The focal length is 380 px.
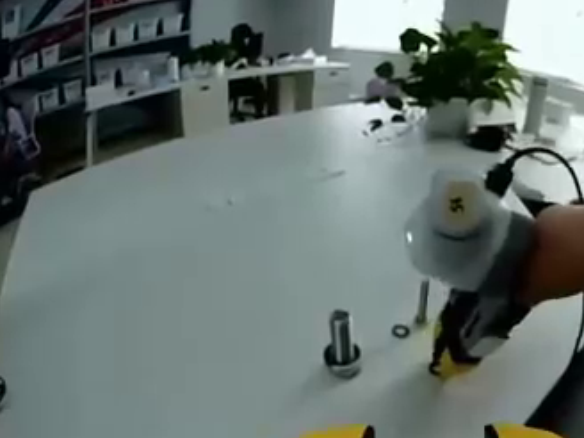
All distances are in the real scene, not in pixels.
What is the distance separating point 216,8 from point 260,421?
5.969 m

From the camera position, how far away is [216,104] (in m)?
3.098

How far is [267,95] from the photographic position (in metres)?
4.152

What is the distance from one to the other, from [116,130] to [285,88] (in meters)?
2.805

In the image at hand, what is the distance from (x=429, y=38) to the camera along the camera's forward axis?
0.941 meters

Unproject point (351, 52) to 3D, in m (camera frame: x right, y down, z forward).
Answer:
(0.569, -1.954, 4.123)

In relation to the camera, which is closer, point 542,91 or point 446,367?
point 446,367

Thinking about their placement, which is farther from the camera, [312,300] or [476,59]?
[476,59]

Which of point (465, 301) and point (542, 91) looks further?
point (542, 91)

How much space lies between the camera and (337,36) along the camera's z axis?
14.053ft

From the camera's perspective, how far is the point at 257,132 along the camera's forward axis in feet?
3.789

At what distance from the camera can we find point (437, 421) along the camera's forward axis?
0.902ft

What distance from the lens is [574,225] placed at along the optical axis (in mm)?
192

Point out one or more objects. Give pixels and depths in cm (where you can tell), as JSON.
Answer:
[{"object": "stud", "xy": [344, 344], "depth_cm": 32.2}, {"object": "potted plant", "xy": [456, 66], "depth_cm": 92.0}, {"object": "cable", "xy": [572, 170]}]

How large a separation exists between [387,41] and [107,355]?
12.885ft

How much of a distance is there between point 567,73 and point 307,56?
8.292 ft

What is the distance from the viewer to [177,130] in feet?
11.393

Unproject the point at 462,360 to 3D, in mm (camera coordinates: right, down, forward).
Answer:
(135, 117, 270)
